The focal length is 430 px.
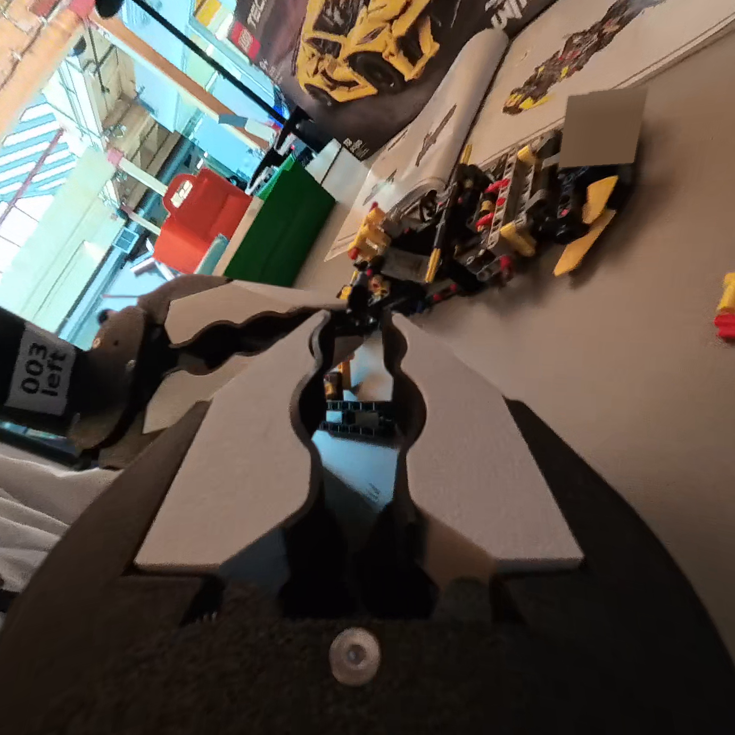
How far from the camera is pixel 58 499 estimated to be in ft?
1.170

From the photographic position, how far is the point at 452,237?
0.286 m

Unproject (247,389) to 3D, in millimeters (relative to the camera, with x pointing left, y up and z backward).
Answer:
(27, -5, -98)

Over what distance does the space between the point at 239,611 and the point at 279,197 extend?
710 millimetres

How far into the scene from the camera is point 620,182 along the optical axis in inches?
8.19

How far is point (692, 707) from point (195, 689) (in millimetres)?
56

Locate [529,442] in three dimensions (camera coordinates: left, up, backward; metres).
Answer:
(-0.032, -0.015, -0.085)

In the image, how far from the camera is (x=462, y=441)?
0.085m

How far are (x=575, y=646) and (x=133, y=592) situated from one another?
0.059 meters

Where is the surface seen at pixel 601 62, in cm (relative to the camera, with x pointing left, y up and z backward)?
(-15.4, 20.0, -27.9)

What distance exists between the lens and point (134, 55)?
15.379 feet

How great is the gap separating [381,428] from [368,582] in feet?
0.325

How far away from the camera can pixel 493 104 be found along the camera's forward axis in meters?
0.386

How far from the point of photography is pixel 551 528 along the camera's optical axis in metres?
0.069

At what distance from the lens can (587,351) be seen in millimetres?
185

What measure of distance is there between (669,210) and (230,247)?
0.781 m

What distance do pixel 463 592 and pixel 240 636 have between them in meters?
0.029

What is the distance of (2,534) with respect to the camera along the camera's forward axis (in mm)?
269
